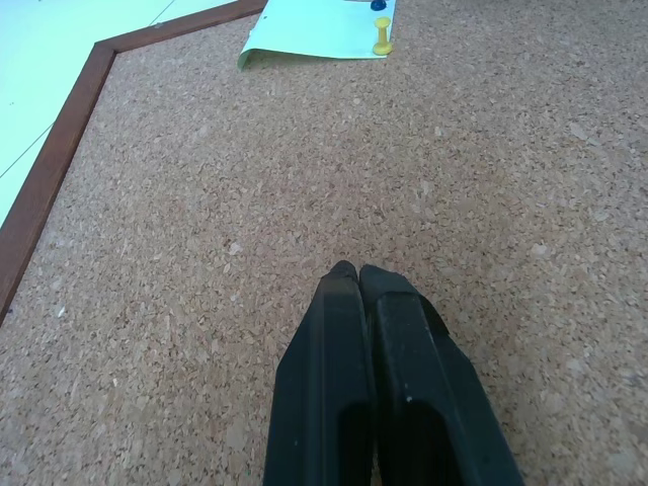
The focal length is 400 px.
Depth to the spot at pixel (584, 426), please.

80 mm

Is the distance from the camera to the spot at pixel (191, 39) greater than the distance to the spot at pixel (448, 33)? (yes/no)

yes

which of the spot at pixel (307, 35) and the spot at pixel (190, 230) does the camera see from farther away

the spot at pixel (307, 35)

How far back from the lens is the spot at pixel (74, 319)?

123 mm

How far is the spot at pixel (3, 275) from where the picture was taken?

140 mm

